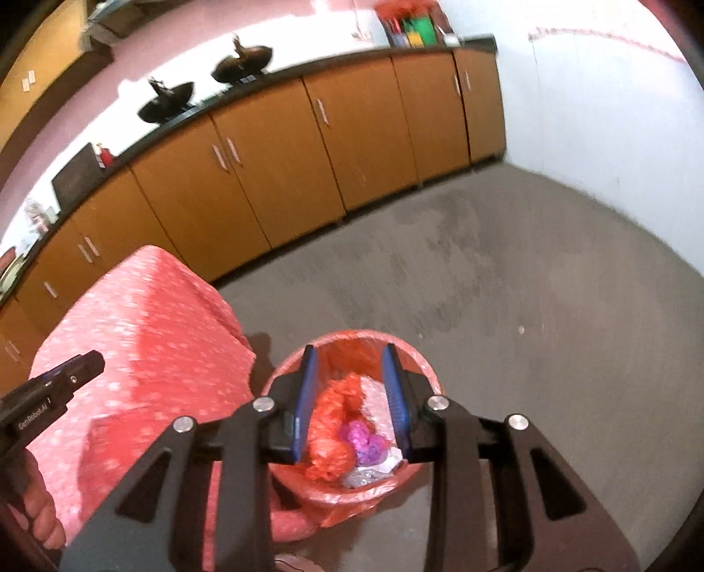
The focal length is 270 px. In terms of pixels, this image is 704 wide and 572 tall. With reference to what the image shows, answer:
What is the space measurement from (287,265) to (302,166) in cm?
43.3

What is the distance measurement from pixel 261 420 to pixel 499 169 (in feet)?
5.836

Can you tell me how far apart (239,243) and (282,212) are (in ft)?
0.770

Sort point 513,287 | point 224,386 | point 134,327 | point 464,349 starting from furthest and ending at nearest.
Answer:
point 513,287 > point 464,349 > point 224,386 > point 134,327

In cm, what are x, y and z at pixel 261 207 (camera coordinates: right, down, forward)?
(-37.3, -33.3, 105.8)

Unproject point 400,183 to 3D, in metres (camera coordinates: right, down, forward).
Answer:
(0.249, -0.510, 1.256)

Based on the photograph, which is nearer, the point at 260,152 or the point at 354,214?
the point at 260,152

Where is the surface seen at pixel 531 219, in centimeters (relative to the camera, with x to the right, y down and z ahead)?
(79.1, -29.4, 96.0)

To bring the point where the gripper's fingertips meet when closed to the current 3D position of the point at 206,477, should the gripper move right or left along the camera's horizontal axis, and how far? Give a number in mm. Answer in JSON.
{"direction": "left", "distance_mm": 46}

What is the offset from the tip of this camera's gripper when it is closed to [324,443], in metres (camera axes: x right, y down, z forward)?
(-0.041, 0.201, 0.232)

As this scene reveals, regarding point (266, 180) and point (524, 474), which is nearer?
point (524, 474)

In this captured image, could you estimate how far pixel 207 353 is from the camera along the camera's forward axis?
1.504 feet

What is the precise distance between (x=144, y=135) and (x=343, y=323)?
1525 millimetres

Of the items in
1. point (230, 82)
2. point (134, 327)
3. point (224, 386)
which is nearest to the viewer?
point (134, 327)

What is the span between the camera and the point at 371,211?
131.7 centimetres

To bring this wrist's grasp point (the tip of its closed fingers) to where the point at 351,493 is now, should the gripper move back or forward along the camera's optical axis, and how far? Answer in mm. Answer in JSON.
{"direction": "forward", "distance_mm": 134}

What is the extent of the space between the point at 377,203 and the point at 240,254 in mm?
729

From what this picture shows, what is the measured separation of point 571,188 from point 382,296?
1.279 metres

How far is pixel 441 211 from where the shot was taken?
3.820 feet

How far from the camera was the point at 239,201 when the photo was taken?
3.287ft

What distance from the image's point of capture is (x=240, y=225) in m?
1.060

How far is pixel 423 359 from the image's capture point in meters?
0.380

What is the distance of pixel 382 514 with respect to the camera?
16.45 inches

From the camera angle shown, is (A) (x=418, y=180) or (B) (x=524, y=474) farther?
(A) (x=418, y=180)

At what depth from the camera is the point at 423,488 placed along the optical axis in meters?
0.439

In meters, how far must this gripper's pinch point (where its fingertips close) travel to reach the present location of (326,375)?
0.381

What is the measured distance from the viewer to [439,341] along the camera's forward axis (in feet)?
2.298
